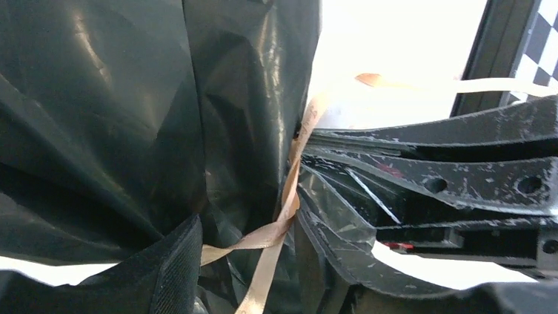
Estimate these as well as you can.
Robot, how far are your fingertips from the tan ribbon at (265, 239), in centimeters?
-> 1.7 cm
